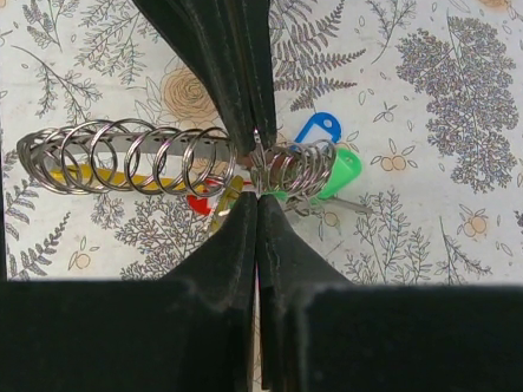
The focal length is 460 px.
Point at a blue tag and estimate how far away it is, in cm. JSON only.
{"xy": [322, 122], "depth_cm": 29.0}
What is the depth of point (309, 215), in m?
0.270
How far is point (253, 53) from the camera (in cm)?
12.4
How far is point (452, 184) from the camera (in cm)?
28.8
